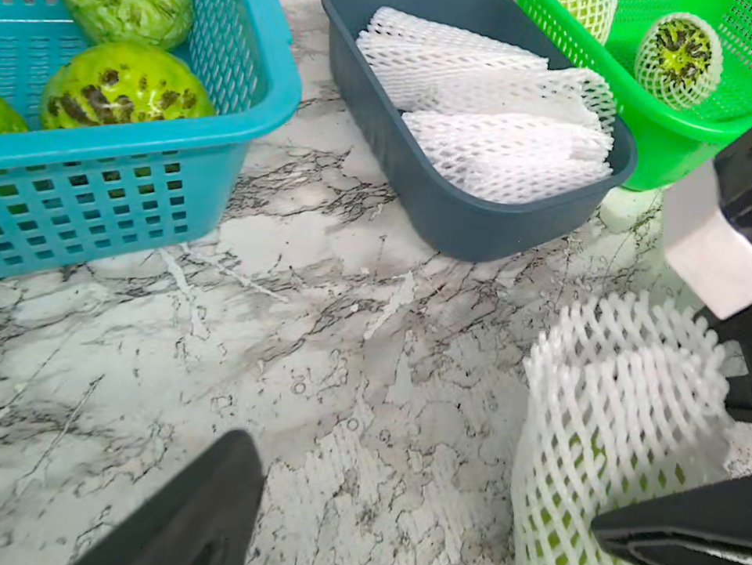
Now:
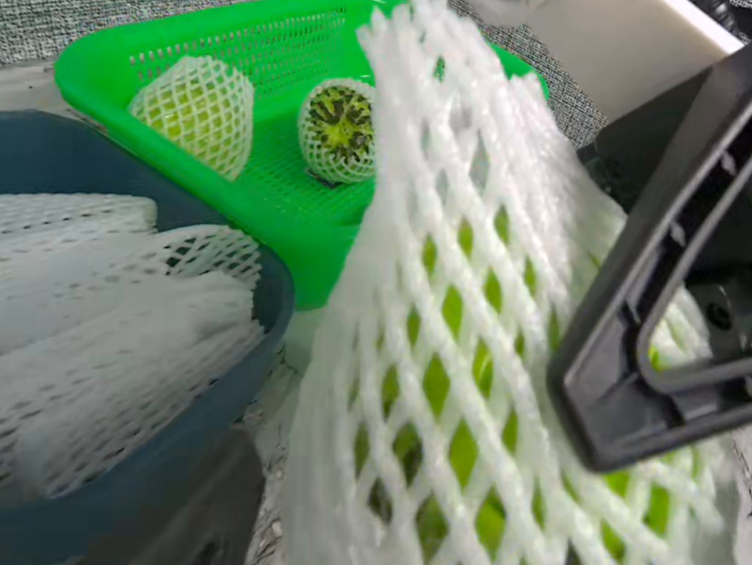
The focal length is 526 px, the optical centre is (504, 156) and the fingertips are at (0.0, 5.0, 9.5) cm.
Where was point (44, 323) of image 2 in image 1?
[486, 104]
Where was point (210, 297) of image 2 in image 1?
[584, 130]
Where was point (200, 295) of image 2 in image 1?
[578, 126]
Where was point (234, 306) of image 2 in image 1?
[598, 144]
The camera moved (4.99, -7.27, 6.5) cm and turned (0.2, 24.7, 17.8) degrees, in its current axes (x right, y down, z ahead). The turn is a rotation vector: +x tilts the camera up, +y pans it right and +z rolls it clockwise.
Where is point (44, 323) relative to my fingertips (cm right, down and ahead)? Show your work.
In image 1: (486, 104)
Lens distortion: small
Without the rotation = (486, 104) rotated by (-0.2, -24.7, -17.8) degrees = (226, 147)
Shift in x = 226 - 44 = 182 px
Pixels from centre = 226 - 504 = -278 px
Depth = (focal length * move right - pixels from centre * move ahead) / shift = (526 * 4.99 - (-278) * 6.5) / 182 = (2624.74 - (-1807)) / 182 = 4431.74 / 182 = 24.4 cm
Right of the camera ≈ -21.5 cm
Down from the camera ≈ 7.2 cm
Offset = (right, down, depth) - fingertips = (-21.5, 7.2, 24.4) - (0.0, 5.0, 9.5) = (-21.5, 2.2, 14.9) cm
Is that point where the fingertips would close? no
